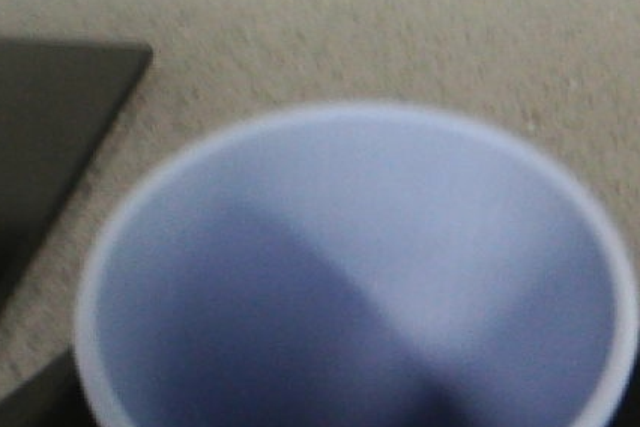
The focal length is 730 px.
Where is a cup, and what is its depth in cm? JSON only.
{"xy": [355, 340], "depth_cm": 14.8}
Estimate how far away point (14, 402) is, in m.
0.09
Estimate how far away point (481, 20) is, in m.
0.39
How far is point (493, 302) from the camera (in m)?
0.13
